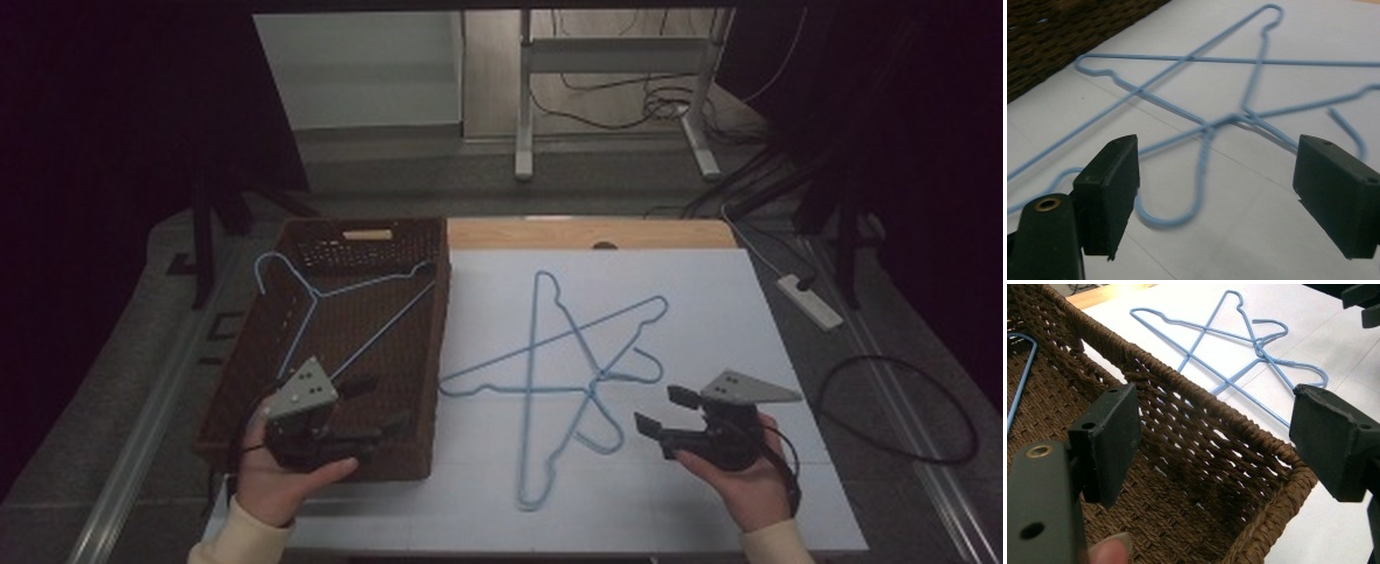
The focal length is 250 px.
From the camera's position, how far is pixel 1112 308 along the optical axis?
1.420 ft

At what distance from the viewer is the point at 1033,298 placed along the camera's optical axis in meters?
0.26

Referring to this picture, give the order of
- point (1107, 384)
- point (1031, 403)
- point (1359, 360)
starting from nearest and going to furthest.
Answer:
point (1107, 384) → point (1031, 403) → point (1359, 360)

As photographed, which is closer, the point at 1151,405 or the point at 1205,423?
the point at 1205,423

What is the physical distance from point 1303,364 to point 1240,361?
3.70 inches

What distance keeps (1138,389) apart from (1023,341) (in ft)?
0.80

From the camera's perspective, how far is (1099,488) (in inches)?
3.22

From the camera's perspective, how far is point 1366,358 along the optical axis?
0.40 metres

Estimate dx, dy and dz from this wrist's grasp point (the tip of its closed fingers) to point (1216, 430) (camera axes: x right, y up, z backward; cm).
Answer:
(0.7, -0.9, -5.0)

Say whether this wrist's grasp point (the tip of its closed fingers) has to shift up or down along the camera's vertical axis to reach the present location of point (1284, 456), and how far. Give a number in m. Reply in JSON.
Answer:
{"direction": "down", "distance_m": 0.021}

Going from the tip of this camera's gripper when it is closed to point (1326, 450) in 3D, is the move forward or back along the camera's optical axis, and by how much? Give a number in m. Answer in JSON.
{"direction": "back", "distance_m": 0.018}

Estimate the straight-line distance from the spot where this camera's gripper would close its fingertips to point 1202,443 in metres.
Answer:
0.07

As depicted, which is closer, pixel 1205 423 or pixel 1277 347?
pixel 1205 423

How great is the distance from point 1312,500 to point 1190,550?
0.12 metres

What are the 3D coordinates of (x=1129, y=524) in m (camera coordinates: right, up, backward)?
(-0.052, -0.083, -0.209)

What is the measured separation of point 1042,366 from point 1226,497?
0.28 meters

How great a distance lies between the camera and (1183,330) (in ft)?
1.33

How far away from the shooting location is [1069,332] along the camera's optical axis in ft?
0.78

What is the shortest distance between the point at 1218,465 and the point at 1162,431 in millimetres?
56

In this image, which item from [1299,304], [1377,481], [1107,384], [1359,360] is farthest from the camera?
[1299,304]

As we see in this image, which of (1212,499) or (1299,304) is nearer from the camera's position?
(1212,499)

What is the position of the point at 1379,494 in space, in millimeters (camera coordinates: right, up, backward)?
(55, -21, -73)

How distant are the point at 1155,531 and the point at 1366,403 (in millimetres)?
310

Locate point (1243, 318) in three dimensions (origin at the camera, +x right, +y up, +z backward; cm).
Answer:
(8.8, 18.7, -44.5)

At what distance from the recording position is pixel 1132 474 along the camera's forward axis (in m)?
0.24

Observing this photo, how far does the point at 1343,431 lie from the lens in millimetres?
80

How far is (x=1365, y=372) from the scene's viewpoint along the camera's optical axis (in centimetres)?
37.3
